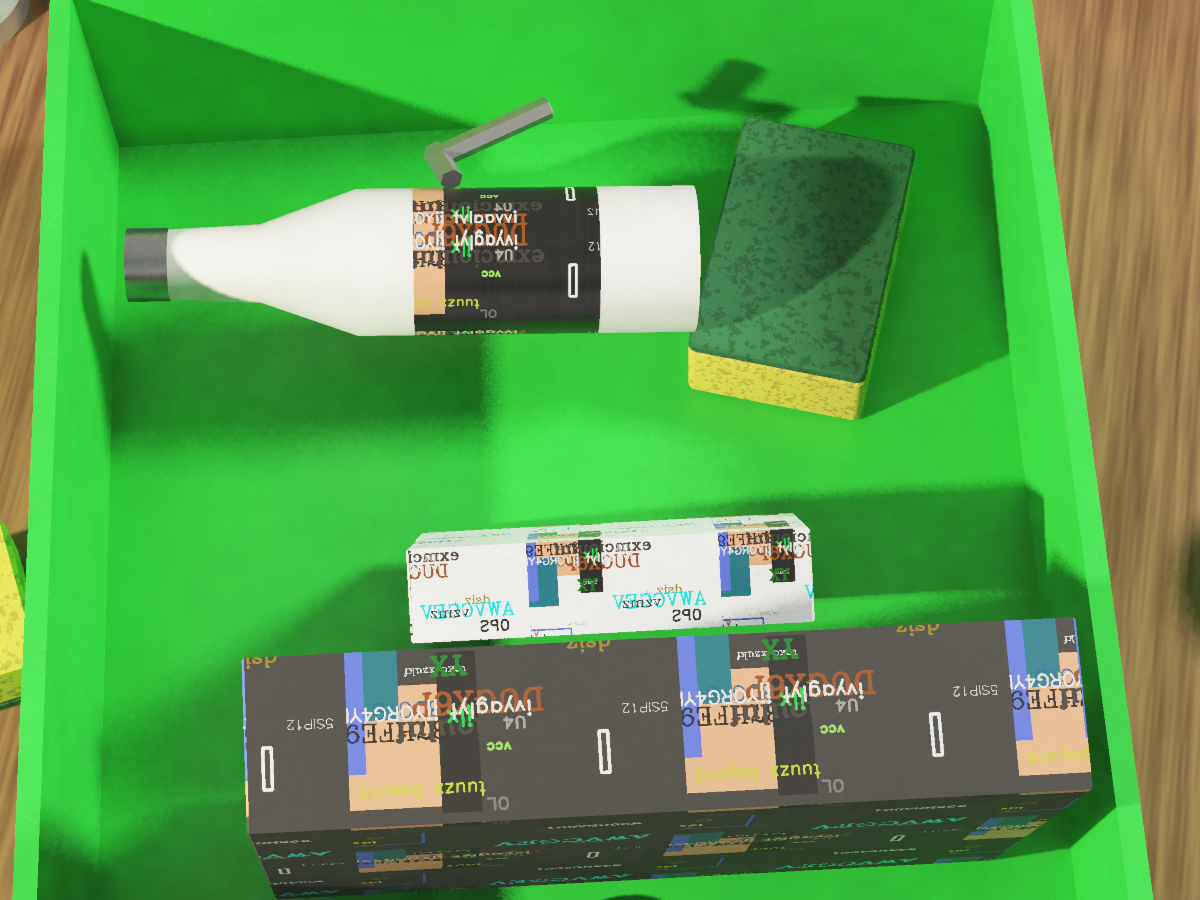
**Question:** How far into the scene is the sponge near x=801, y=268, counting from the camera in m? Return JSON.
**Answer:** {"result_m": 1.26}

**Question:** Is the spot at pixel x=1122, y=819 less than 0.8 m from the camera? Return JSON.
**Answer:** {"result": false}

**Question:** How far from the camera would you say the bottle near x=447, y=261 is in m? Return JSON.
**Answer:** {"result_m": 1.20}

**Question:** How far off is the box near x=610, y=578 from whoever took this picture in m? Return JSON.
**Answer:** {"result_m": 1.14}

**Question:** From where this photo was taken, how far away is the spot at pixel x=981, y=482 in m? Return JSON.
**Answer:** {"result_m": 1.25}

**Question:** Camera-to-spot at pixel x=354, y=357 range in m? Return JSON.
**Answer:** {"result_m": 1.29}

